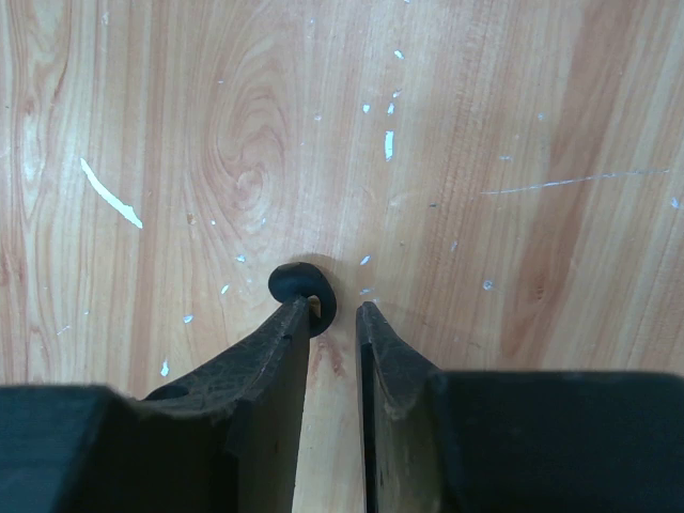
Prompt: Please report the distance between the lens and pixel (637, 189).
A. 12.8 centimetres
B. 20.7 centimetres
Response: A.

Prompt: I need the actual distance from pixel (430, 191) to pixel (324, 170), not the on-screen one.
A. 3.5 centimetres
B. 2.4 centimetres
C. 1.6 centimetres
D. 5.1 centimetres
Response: A.

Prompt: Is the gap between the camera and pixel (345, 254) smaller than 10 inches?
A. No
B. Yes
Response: B.

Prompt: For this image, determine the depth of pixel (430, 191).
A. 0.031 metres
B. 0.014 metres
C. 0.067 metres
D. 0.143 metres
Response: D.

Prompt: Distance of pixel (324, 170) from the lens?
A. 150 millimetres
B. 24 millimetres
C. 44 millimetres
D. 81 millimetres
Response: A.

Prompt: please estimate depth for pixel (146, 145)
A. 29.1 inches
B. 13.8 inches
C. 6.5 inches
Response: C.

